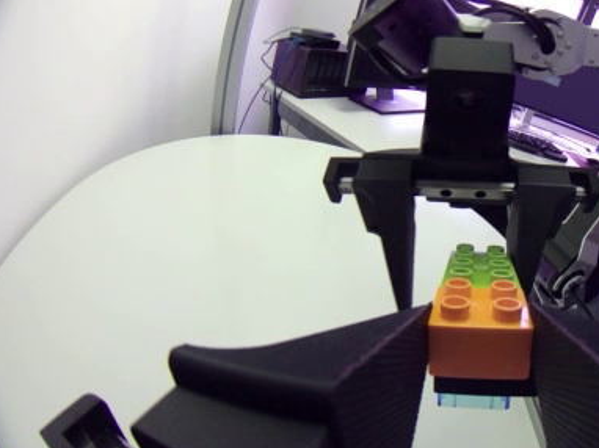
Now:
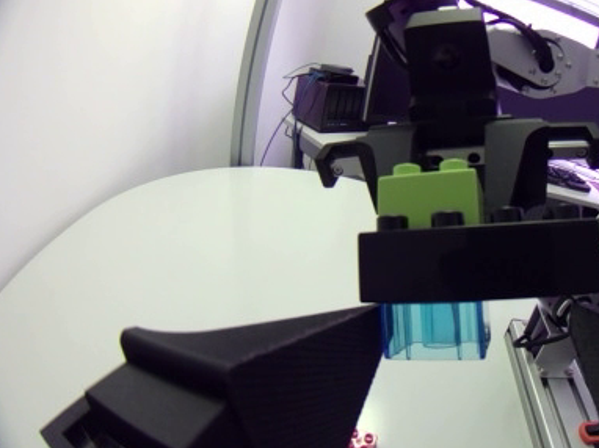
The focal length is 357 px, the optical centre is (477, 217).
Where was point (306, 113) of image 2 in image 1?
[286, 78]
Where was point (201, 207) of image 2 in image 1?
[184, 180]
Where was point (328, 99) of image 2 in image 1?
[309, 64]
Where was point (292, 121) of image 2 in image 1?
[271, 86]
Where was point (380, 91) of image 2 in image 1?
[362, 57]
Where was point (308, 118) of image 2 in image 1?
[287, 83]
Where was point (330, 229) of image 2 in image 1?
[316, 199]
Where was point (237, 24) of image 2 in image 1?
out of view
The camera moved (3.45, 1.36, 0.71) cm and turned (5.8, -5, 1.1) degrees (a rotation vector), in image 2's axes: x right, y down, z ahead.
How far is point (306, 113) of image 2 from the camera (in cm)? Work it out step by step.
Match in image 1: (286, 78)
Lens distortion: too large to triangulate
Estimated depth ≈ 123.2 cm
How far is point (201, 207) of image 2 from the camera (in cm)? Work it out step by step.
Match in image 1: (184, 180)
Lens distortion: too large to triangulate
Estimated depth ≈ 57.3 cm
